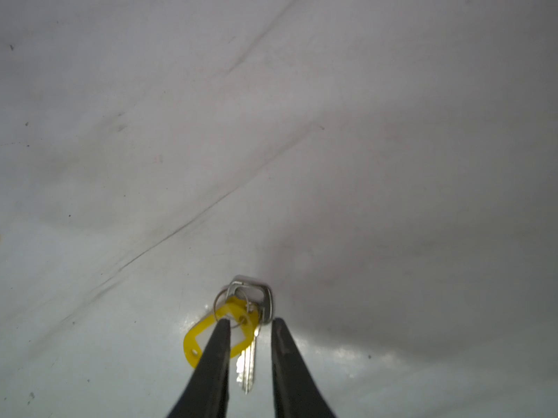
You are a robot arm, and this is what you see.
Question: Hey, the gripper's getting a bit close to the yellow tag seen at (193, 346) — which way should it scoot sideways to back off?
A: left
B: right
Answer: B

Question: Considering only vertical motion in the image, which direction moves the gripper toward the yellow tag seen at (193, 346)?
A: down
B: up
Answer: A

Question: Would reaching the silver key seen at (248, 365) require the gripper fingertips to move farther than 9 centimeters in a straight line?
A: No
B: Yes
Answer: A

